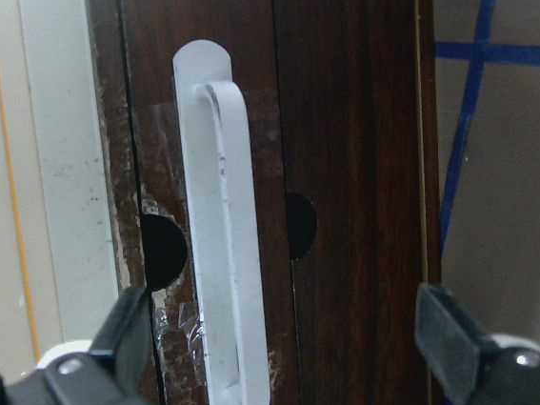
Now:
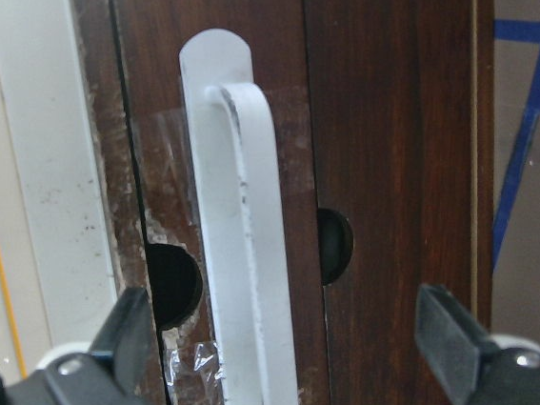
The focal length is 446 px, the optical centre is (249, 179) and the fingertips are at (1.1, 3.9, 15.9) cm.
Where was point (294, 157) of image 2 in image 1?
[266, 147]
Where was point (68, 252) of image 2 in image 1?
[75, 218]
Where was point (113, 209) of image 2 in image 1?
[115, 182]
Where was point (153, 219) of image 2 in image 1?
[148, 193]
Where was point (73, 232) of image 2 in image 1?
[80, 202]
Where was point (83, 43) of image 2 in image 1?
[96, 47]
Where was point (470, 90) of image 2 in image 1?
[415, 98]
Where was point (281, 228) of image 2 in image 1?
[254, 205]
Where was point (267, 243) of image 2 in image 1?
[242, 216]
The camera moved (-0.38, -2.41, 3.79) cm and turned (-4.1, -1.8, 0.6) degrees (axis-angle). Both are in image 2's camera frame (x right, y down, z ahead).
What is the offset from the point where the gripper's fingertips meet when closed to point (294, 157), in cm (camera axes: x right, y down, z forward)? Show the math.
Match in image 1: (266, 147)
Lens distortion: small
With the camera's turn undone = (266, 147) rotated by (4.1, 1.8, -0.6) degrees = (280, 114)
Disparity in y = 114 − 157 = -43 px
Pixels from centre = 114 − 179 = -65 px
Depth = (focal length × move down − pixels from centre × move ahead) ÷ disparity = (446 × (-2.41) − (-65) × 3.79) ÷ (-43) = (-1074.86 − (-246.35)) ÷ (-43) = -828.51 ÷ (-43) = 19.3 cm
Right of the camera = (x − centre x) × depth ÷ focal length = (294 − 249) × 19.3 ÷ 446 = 1.9 cm
Down from the camera = (y − centre y) × depth ÷ focal length = (157 − 179) × 19.3 ÷ 446 = -1.0 cm
From the fingertips = (right, down, depth) − fingertips = (1.9, -1.0, 19.3) − (1.1, 3.9, 15.9) = (0.8, -4.9, 3.4) cm
Between the fingers? no
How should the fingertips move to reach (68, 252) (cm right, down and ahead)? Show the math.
Match in image 1: (75, 218)
Lens distortion: small
With the camera's turn undone = (75, 218) rotated by (4.1, 1.8, -0.6) degrees = (92, 187)
Disparity in y = 187 − 252 = -65 px
Pixels from centre = 187 − 179 = 8 px
Depth = (focal length × move down − pixels from centre × move ahead) ÷ disparity = (446 × (-2.41) − 8 × 3.79) ÷ (-65) = (-1074.86 − 30.32) ÷ (-65) = -1105.18 ÷ (-65) = 17.0 cm
Right of the camera = (x − centre x) × depth ÷ focal length = (68 − 249) × 17.0 ÷ 446 = -6.9 cm
Down from the camera = (y − centre y) × depth ÷ focal length = (252 − 179) × 17.0 ÷ 446 = 2.8 cm
From the fingertips = (right, down, depth) − fingertips = (-6.9, 2.8, 17.0) − (1.1, 3.9, 15.9) = (-8.0, -1.1, 1.1) cm
Between the fingers? no
